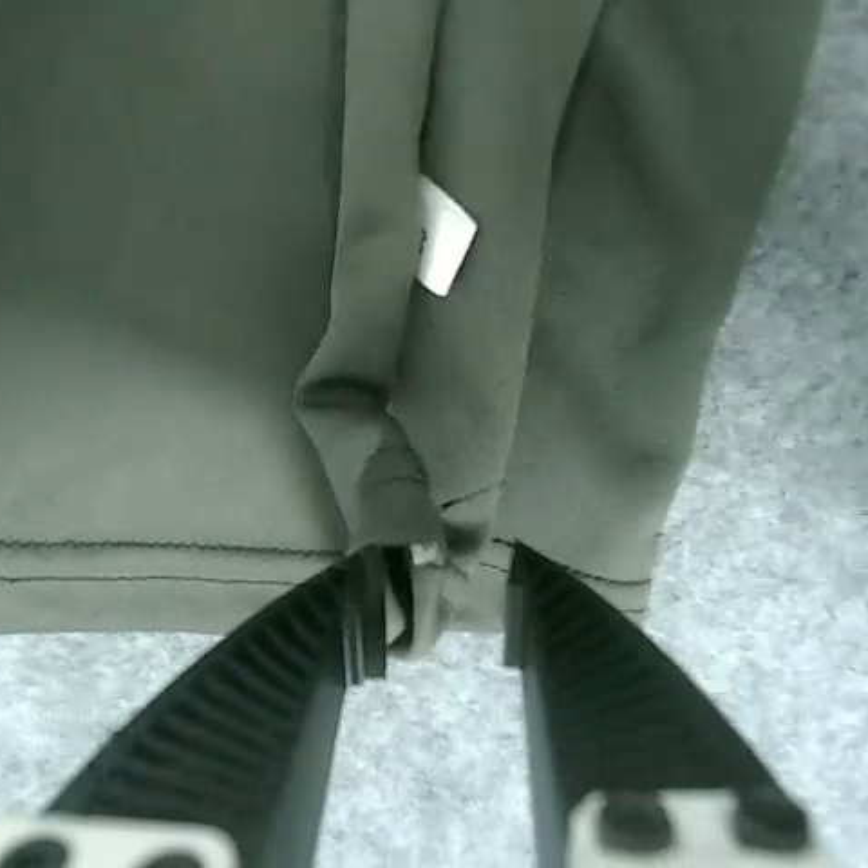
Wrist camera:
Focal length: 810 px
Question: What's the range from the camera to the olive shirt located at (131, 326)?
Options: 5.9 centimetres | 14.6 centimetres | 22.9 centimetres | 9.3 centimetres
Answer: 14.6 centimetres

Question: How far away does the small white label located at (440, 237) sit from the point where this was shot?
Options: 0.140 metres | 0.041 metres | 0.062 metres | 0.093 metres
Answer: 0.140 metres

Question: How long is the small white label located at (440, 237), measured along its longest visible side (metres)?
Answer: 0.017 metres.

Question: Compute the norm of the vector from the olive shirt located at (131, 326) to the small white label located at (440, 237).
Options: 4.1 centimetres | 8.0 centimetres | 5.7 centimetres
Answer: 5.7 centimetres

